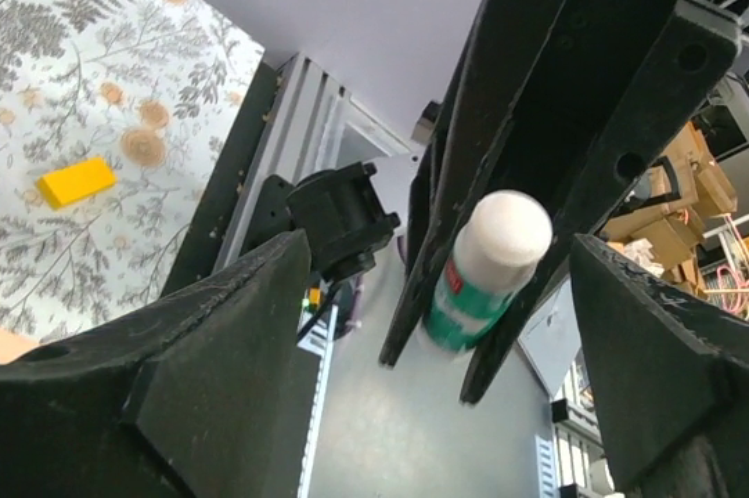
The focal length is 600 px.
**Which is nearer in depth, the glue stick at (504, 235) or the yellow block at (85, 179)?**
The glue stick.

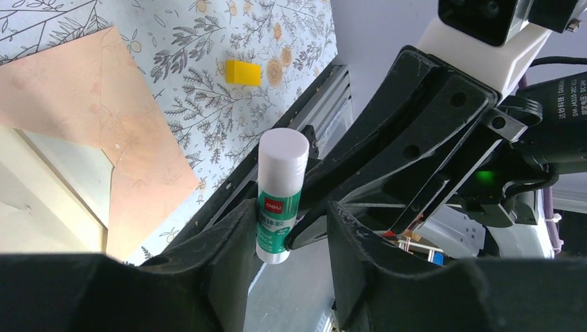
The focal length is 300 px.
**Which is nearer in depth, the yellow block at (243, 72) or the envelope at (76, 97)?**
The envelope.

